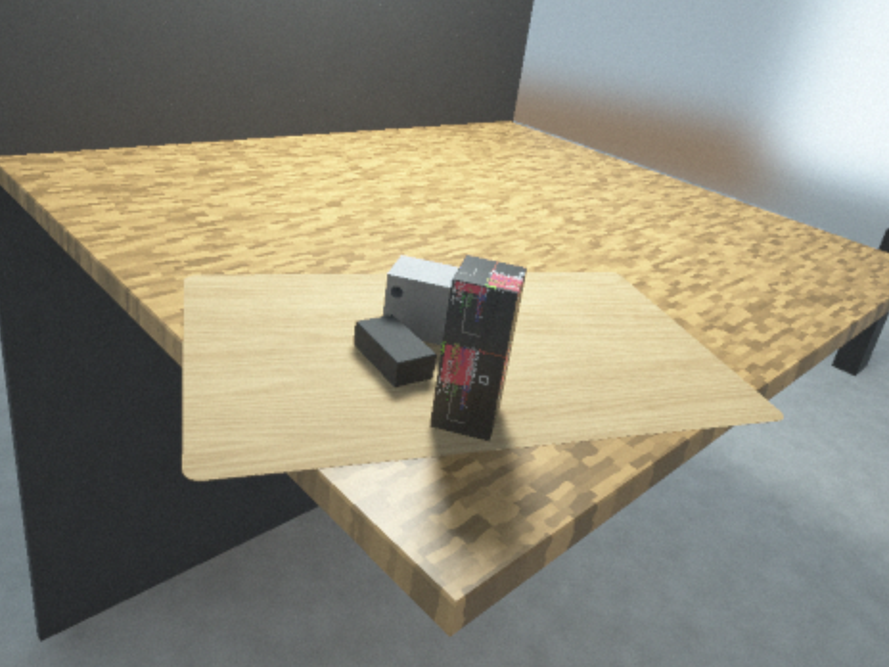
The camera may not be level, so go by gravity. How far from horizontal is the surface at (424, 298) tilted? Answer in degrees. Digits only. 90
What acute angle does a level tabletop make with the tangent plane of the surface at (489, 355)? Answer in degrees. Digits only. 90
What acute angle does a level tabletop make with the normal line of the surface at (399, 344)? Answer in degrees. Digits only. 90
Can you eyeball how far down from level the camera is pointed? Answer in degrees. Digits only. 29
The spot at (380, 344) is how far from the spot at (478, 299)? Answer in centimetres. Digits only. 14.6
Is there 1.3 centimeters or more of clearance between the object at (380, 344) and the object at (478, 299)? Yes.
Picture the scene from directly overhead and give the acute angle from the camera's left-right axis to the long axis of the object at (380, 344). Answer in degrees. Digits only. 57
